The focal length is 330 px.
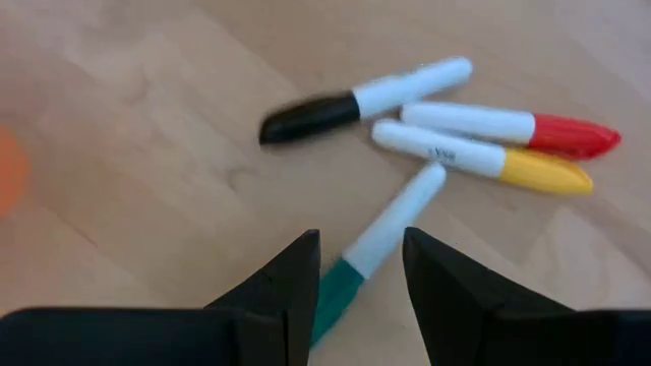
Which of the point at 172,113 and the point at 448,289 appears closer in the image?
the point at 448,289

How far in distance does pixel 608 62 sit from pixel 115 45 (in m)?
0.208

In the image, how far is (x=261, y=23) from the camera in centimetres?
13.3

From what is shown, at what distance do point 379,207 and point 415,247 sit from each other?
0.040m

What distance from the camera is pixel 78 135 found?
123 millimetres

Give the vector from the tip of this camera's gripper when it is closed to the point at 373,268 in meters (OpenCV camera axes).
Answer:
(0.006, 0.012, 0.011)

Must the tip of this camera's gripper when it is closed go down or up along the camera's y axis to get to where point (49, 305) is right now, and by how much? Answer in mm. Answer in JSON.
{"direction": "down", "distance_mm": 25}

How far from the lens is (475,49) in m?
0.140

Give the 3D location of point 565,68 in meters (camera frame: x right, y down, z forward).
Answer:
(0.104, -0.051, 0.142)

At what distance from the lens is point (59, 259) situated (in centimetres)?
11.9

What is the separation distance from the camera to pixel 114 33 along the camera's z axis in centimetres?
12.8

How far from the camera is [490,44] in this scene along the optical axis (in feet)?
0.460

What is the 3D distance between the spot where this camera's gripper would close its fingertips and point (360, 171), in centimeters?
3.2

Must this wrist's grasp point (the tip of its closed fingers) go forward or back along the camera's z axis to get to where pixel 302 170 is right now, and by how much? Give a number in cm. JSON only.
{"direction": "forward", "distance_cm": 2.0}

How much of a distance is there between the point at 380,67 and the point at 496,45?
0.172 feet

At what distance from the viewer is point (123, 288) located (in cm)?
11.9

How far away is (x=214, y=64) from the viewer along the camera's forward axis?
0.130 meters

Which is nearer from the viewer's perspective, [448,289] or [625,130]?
[448,289]

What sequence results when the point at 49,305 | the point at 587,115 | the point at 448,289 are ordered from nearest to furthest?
1. the point at 448,289
2. the point at 49,305
3. the point at 587,115

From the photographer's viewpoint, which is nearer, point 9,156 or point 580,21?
point 9,156

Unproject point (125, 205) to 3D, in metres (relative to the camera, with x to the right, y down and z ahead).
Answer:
(-0.075, 0.008, 0.122)

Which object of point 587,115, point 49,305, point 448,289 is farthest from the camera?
point 587,115

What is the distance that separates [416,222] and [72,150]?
0.134 metres

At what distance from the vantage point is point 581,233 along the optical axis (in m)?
0.136

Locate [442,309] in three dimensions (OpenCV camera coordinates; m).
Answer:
(0.027, 0.029, 0.076)

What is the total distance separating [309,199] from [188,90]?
0.209 ft

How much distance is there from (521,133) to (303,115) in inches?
3.33
